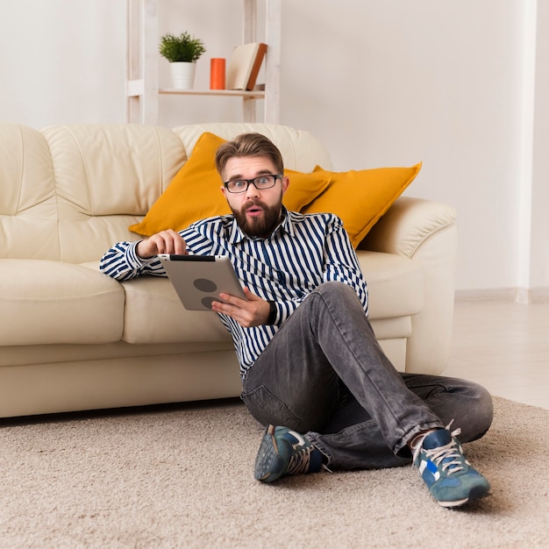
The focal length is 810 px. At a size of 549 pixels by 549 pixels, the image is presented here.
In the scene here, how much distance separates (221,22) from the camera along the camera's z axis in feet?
13.3

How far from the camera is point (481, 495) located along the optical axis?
5.05 ft

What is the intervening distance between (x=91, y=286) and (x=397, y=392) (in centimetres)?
92

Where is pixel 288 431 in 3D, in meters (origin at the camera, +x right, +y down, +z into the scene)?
(0.03, 0.35, 1.78)

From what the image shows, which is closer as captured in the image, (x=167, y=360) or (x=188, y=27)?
(x=167, y=360)

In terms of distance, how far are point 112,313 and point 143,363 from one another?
8.7 inches

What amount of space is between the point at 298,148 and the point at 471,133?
189 centimetres

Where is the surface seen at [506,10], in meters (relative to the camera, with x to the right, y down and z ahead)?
(1.32, -1.50, 4.61)

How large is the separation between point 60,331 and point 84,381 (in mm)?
207

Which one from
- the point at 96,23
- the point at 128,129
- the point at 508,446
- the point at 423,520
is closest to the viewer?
the point at 423,520

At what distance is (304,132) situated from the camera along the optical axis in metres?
3.17

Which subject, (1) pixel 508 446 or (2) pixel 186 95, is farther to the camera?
(2) pixel 186 95

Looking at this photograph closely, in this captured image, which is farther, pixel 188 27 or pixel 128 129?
pixel 188 27

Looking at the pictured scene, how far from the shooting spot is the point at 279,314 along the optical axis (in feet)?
6.28

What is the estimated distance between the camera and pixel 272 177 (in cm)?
199

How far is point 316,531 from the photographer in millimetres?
1515

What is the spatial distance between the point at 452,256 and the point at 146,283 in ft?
3.49

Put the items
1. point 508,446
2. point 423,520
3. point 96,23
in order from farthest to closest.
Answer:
point 96,23 → point 508,446 → point 423,520

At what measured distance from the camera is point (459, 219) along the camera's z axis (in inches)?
183

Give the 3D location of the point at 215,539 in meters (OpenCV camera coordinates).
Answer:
(-0.11, 0.48, 1.48)

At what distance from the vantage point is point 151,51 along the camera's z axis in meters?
3.48

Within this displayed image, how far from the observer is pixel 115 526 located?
1.53m

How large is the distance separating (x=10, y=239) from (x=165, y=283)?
2.36 feet
